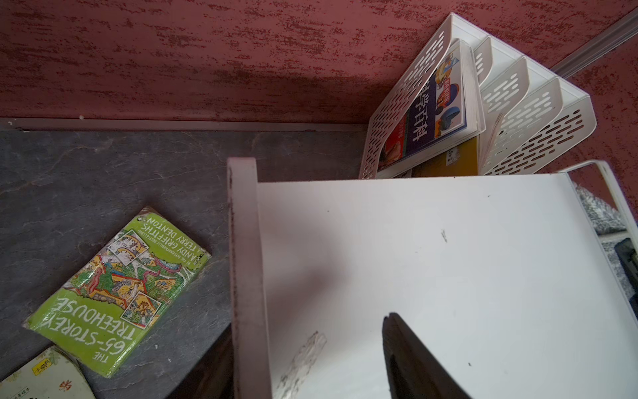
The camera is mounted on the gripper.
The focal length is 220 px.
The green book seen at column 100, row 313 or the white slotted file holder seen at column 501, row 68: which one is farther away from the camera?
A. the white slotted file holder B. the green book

A.

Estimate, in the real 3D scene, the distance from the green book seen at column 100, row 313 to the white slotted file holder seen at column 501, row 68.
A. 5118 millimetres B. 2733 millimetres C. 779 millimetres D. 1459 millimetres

C.

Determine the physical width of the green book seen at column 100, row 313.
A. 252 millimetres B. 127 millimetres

B.

